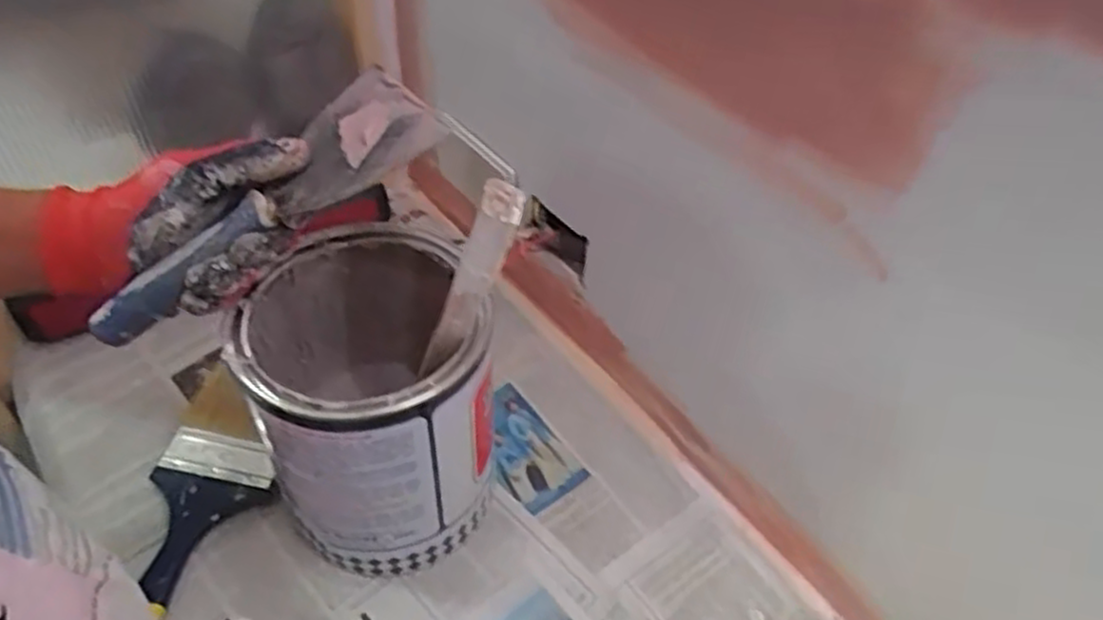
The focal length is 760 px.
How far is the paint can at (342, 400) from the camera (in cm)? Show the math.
Endpoints: (362, 224), (362, 575)
Actual size ≈ 25.2 cm
Apparent size = 575 - 224 = 351 px
Distance from the camera = focal length · actual size / apparent size = 760 · 25.2 / 351 = 54.6 cm
